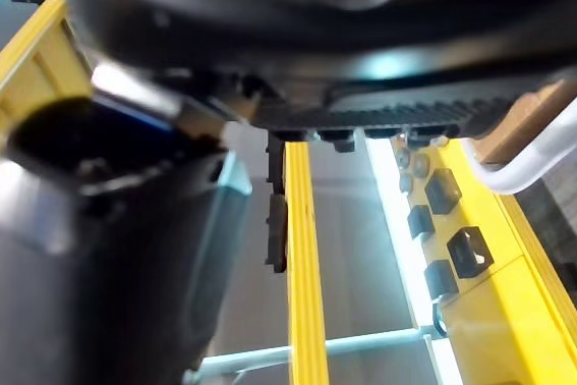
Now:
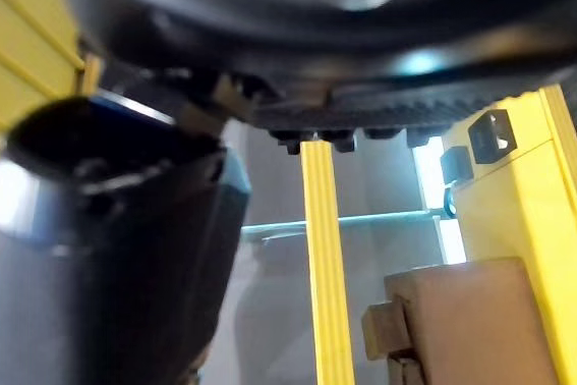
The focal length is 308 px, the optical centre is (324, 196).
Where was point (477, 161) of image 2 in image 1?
[460, 275]
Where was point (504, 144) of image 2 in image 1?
[481, 259]
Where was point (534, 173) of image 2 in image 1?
[513, 289]
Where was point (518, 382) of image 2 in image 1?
out of view
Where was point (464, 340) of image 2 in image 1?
out of view
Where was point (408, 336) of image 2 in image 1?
out of view
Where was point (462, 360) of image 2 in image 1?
out of view
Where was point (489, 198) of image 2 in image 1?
[477, 314]
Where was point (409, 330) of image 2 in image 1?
out of view
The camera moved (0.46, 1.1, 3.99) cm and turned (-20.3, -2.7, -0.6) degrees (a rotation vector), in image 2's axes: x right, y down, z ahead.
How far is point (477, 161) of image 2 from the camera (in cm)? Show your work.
In image 1: (460, 275)
Lens distortion: small
Without the rotation = (460, 275) rotated by (20.3, 2.7, 0.6) degrees = (474, 166)
Parallax in y = 166 - 161 = 5 px, too small to triangulate
Depth ~ 86.3 cm
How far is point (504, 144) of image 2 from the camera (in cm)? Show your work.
In image 1: (481, 259)
Lens distortion: small
Without the rotation = (481, 259) rotated by (20.3, 2.7, 0.6) degrees = (498, 151)
Parallax in y = 151 - 144 = 7 px, too small to triangulate
Depth ~ 75.0 cm
